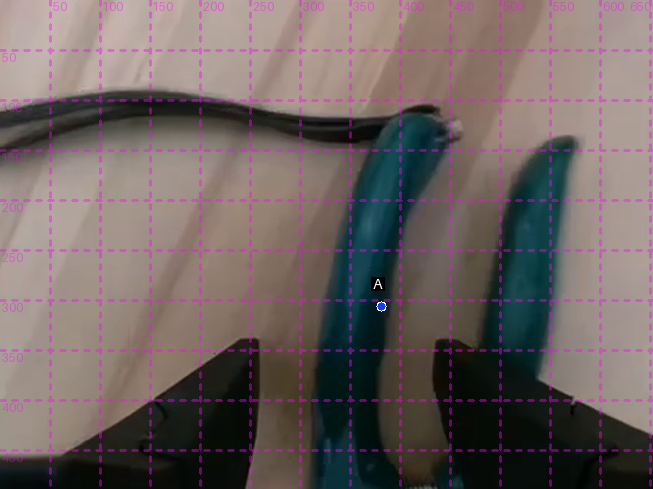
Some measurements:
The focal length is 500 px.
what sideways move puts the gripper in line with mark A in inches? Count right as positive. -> 0.2
